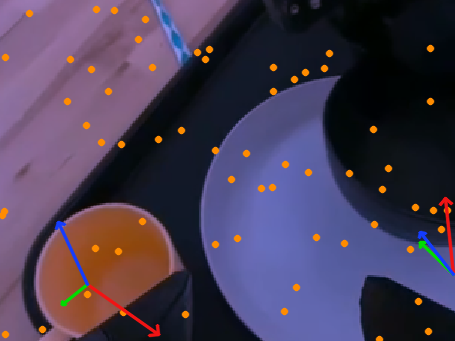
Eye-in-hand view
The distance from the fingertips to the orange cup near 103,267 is 10.2in.
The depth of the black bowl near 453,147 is 12.5in.
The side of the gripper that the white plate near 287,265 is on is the right.
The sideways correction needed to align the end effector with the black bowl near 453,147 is 5.9in to the right.
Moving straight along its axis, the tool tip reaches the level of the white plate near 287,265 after 9.0in.
